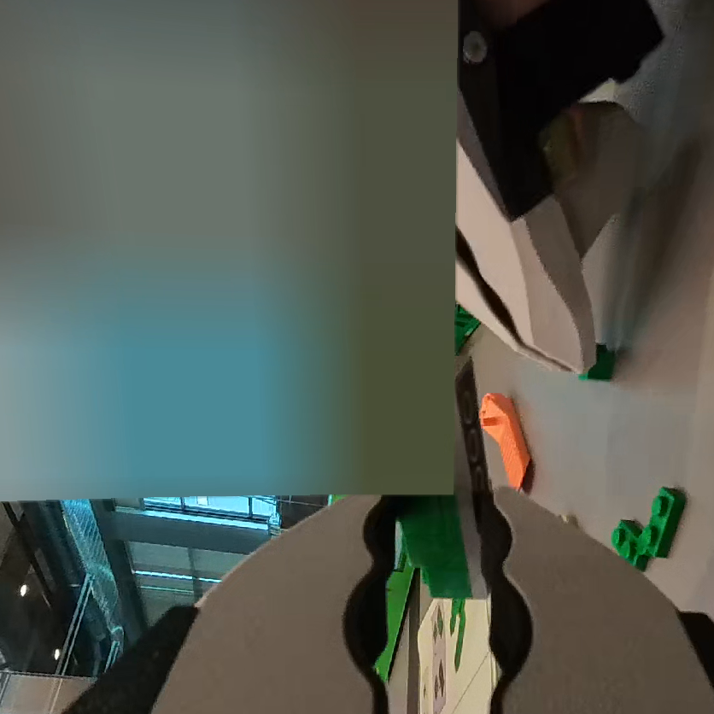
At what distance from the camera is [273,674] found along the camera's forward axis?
78 millimetres

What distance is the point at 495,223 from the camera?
0.633 ft

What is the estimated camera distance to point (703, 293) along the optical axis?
0.560 feet

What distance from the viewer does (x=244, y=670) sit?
79mm

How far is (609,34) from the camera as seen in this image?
196 mm

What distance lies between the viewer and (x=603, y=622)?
0.08 meters

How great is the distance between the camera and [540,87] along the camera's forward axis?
0.621 feet

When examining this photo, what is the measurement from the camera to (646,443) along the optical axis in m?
0.18
